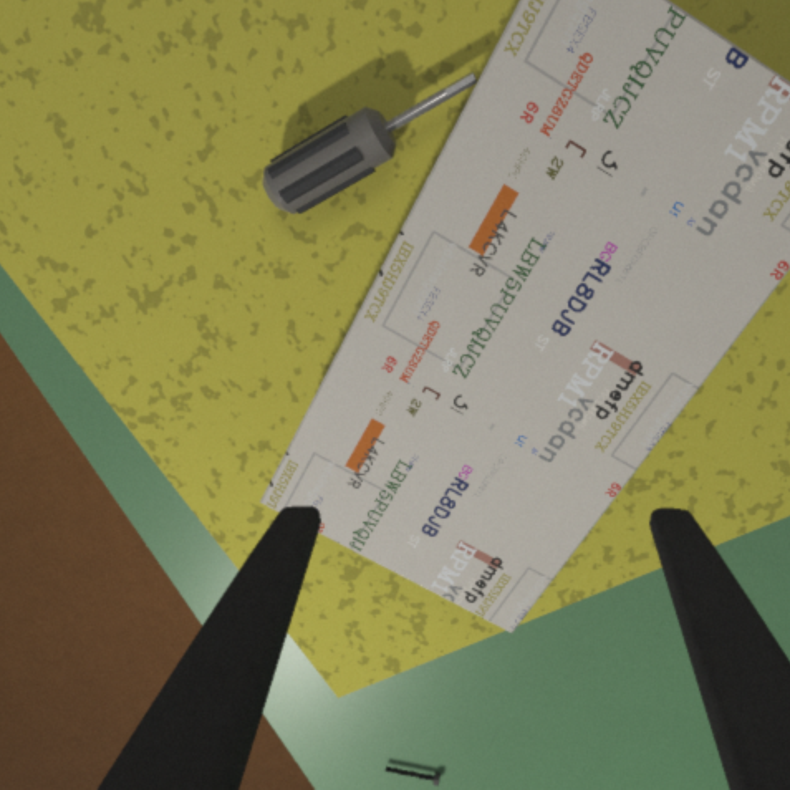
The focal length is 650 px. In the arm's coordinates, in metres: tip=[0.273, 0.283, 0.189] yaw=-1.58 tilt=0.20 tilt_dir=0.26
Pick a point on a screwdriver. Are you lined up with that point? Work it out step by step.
Screwdriver: at (342, 153)
Where the gripper would land: (500, 366)
Gap right in the picture ≈ -0.051 m
Gap up in the picture ≈ 0.062 m
Picture right, in the arm's axes = (cos(yaw), sin(yaw)) = (cos(-1.58), sin(-1.58)) = (-0.009, -1.000)
Picture up, in the arm's axes = (-sin(yaw), cos(yaw)) = (1.000, -0.009)
Move = gap right × picture right + gap up × picture up = -0.051 × (-0.009, -1.000) + 0.062 × (1.000, -0.009) = (0.062, 0.050) m
New position = tip + move = (0.273, 0.283) + (0.062, 0.050) = (0.335, 0.333) m
Distance to move = √(0.062² + 0.050²) = 0.080 m
Lined up (within 0.02 m)? 0.080 ≥ 0.02, so no
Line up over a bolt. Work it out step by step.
Bolt: at (416, 774)
Where the gripper would land: (500, 366)
Gap right in the picture ≈ -0.038 m
Gap up in the picture ≈ -0.218 m
Picture right, in the arm's axes = (cos(yaw), sin(yaw)) = (cos(-1.58), sin(-1.58)) = (-0.009, -1.000)
Picture up, in the arm's axes = (-sin(yaw), cos(yaw)) = (1.000, -0.009)
Move = gap right × picture right + gap up × picture up = -0.038 × (-0.009, -1.000) + (-0.218) × (1.000, -0.009) = (-0.218, 0.040) m
New position = tip + move = (0.273, 0.283) + (-0.218, 0.040) = (0.055, 0.323) m
Distance to move = √((-0.218)² + 0.040²) = 0.222 m
Lined up already (within 0.02 m)? 0.222 ≥ 0.02, so no
